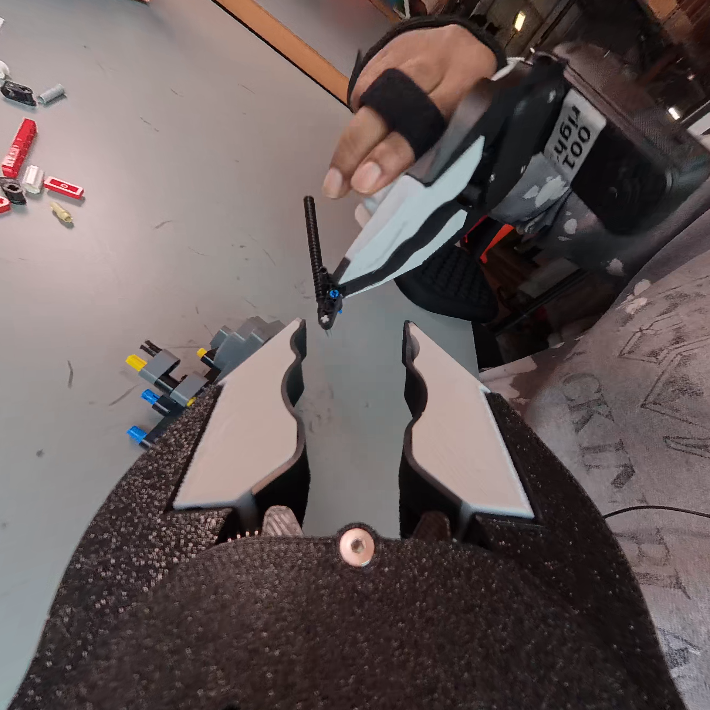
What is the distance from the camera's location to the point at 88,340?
15.6 centimetres

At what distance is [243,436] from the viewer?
0.077 metres

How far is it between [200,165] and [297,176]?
10.7cm

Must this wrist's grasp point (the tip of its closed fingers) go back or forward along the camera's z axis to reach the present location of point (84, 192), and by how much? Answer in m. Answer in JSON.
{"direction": "forward", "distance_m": 0.043}

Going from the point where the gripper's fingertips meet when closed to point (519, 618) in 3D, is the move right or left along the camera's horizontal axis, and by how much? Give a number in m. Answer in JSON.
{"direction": "right", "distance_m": 0.024}

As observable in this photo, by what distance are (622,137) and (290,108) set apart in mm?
422

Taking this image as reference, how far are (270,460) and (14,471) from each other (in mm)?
129

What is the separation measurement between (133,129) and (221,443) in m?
0.308

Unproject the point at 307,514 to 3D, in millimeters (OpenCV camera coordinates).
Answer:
(-27, 90, 169)

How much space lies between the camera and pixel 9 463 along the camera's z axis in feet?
0.395

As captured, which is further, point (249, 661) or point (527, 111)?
point (527, 111)

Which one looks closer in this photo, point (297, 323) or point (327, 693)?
point (327, 693)

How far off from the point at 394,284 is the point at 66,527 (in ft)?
0.995

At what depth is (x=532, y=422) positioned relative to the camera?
0.814 ft

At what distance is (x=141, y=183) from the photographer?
223mm

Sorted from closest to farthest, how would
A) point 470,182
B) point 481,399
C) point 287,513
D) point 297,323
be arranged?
point 287,513 < point 481,399 < point 297,323 < point 470,182

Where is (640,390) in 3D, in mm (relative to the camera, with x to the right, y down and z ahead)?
(186, 23, 194)

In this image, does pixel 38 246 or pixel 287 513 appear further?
pixel 38 246

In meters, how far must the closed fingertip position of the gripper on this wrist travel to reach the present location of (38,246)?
0.182

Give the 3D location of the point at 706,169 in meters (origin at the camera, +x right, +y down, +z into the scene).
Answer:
(0.157, -0.083, 0.133)

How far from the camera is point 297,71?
496 millimetres

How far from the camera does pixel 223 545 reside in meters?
0.052

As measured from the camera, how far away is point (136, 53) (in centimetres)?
29.7

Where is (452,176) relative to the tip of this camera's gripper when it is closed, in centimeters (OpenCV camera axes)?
(5.0, -7.7, 0.0)

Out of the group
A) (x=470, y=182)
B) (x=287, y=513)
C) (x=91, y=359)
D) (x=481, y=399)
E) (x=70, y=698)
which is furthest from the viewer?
(x=470, y=182)

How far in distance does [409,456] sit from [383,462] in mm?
149

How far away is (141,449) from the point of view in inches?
5.69
